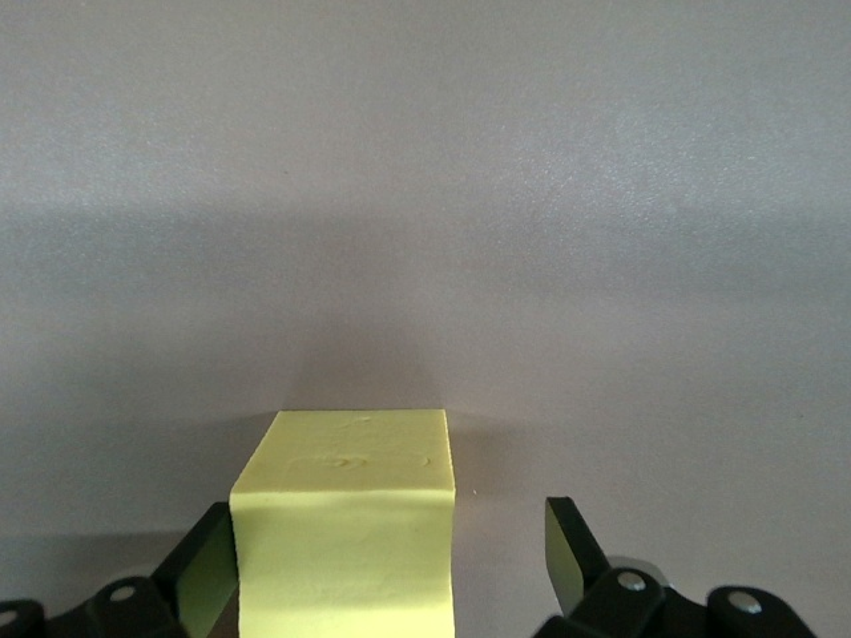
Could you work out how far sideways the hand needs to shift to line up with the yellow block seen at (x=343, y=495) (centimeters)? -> Left: 1.2 cm
